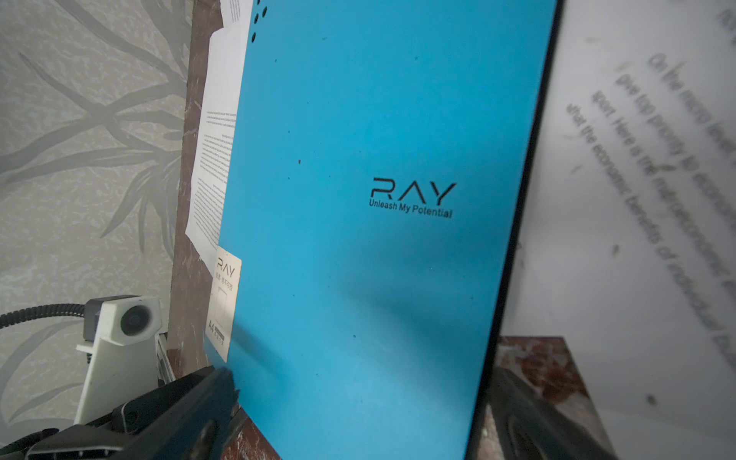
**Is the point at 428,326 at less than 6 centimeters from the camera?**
no

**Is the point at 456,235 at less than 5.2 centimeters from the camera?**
no

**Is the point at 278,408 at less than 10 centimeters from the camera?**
no

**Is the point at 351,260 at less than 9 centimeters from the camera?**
no

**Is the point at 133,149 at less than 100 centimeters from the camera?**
yes

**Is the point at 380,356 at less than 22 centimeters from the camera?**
yes

